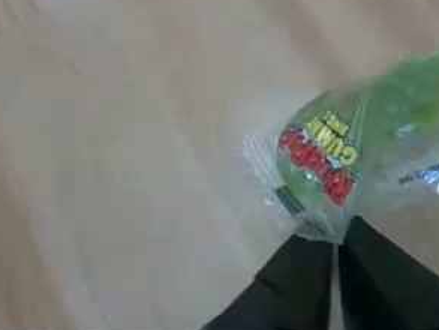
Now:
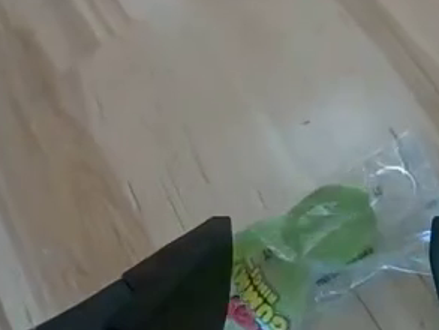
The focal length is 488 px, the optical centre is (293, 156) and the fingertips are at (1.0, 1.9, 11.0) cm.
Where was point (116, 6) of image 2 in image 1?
out of view
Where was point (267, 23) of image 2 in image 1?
[187, 19]
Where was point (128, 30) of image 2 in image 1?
[35, 18]
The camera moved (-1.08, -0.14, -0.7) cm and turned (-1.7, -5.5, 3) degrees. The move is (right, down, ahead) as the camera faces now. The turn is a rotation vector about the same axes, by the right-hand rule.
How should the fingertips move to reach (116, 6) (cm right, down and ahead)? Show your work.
Match in image 1: out of view, so can't triangulate
Depth ~ 14.8 cm
Right of the camera = (x - centre x) * depth / focal length = (116 - 293) * 14.8 / 488 = -5.4 cm
Down from the camera = (y - centre y) * depth / focal length = (6 - 156) * 14.8 / 488 = -4.5 cm
Offset = (right, down, depth) - fingertips = (-5.4, -4.5, 14.8) - (1.0, 1.9, 11.0) = (-6.4, -6.4, 3.8) cm
Between the fingers? no
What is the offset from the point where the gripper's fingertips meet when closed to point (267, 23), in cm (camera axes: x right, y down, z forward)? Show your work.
Match in image 1: (187, 19)
Lens distortion: small
Without the rotation = (187, 19) rotated by (1.7, 5.5, -3) degrees = (227, 10)
Parallax in x = 227 - 267 = -40 px
Pixels from centre = 227 - 293 = -66 px
Depth = (focal length * move right - pixels from centre * move ahead) / parallax = (488 * (-1.08) - (-66) * (-0.7)) / (-40) = (-527.04 - 46.2) / (-40) = -573.24 / (-40) = 14.3 cm
Right of the camera = (x - centre x) * depth / focal length = (267 - 293) * 14.3 / 488 = -0.8 cm
Down from the camera = (y - centre y) * depth / focal length = (23 - 156) * 14.3 / 488 = -3.9 cm
Offset = (right, down, depth) - fingertips = (-0.8, -3.9, 14.3) - (1.0, 1.9, 11.0) = (-1.8, -5.8, 3.3) cm
Between the fingers? no
